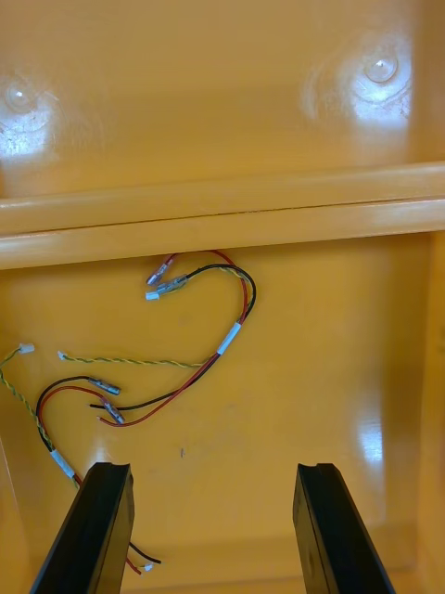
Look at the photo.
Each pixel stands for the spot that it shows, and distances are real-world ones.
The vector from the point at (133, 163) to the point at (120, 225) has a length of 2.8 in.
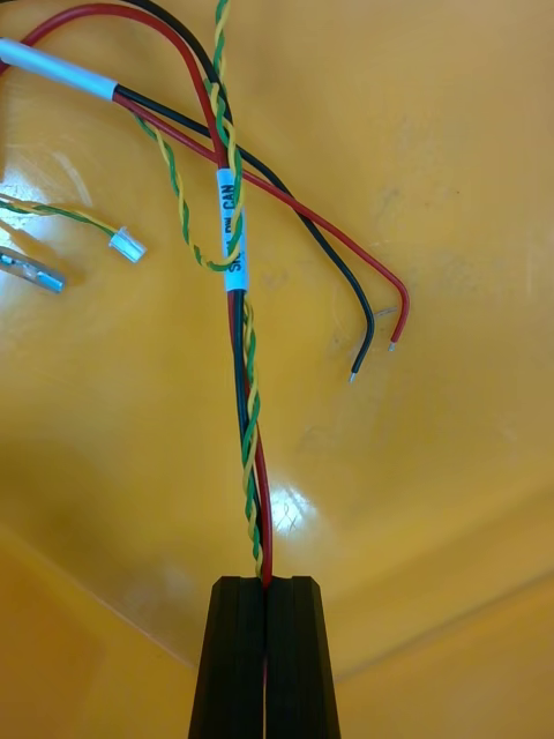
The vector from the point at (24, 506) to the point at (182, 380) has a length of 2.9 in.
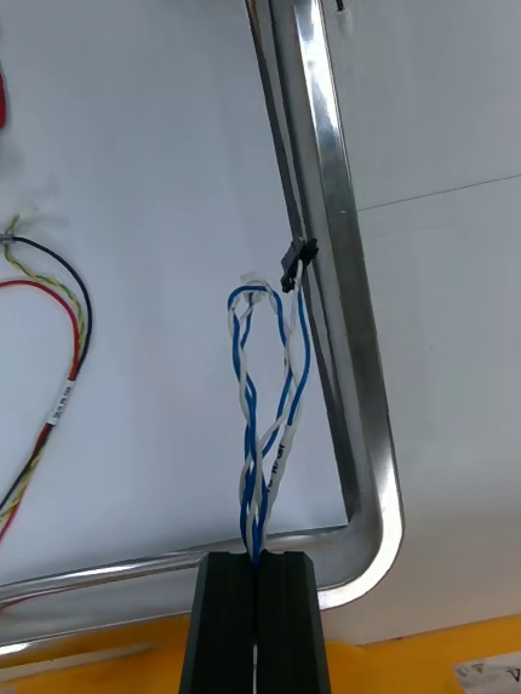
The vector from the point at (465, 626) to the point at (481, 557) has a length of 1.6 in.
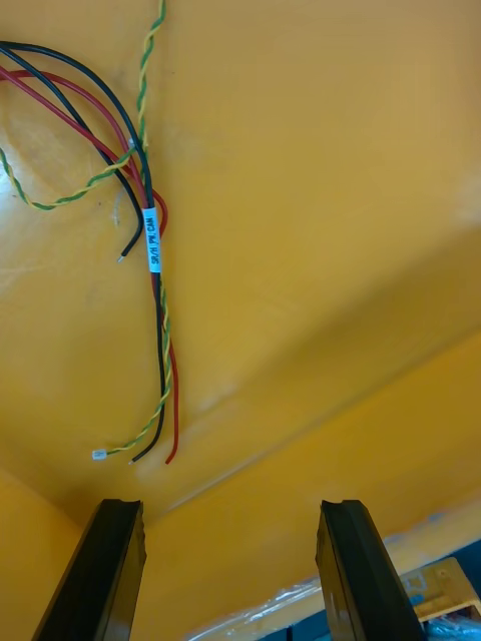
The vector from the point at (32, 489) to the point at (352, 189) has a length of 8.1 in.
